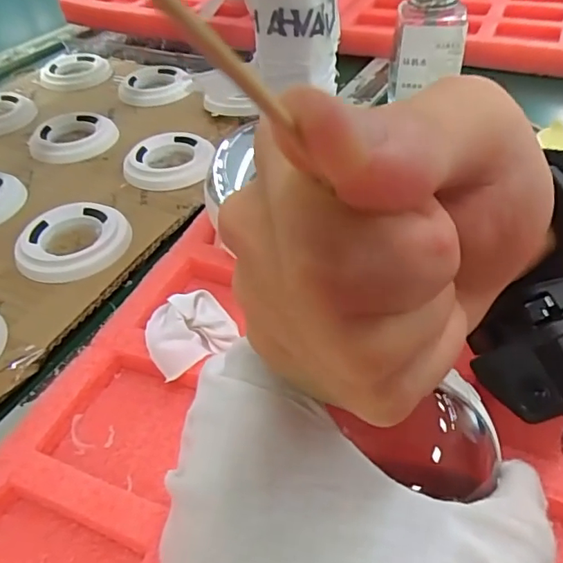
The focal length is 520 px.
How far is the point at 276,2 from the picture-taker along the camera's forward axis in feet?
1.080

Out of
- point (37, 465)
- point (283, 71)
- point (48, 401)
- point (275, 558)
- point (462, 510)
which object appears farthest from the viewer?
point (283, 71)

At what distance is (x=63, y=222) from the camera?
1.137 feet

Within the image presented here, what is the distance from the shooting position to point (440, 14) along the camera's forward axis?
1.347 ft

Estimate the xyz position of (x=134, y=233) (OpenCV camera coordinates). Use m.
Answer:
(-0.098, -0.032, 0.346)

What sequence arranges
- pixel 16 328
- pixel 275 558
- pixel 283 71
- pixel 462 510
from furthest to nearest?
pixel 283 71 → pixel 16 328 → pixel 462 510 → pixel 275 558

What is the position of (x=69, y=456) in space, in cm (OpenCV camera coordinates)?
(-8.8, 7.2, 21.6)

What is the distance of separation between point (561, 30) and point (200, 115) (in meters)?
0.392

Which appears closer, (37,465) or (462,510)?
(462,510)

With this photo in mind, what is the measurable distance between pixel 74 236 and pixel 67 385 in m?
0.145

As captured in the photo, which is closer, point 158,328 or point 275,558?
point 275,558

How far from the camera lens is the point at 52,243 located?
0.340m

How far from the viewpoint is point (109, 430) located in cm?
22.6

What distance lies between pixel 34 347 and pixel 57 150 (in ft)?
0.665

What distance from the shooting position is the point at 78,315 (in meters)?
0.298

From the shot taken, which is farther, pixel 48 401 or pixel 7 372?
pixel 7 372

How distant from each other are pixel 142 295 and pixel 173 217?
0.106 meters

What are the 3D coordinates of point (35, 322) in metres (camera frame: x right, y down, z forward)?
(-0.138, 0.023, 0.292)

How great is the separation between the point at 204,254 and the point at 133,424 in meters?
0.101

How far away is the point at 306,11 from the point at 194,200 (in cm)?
14.1

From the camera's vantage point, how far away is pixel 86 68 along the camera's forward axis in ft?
1.779

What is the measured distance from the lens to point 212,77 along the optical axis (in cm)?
37.9

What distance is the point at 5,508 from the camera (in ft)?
0.655
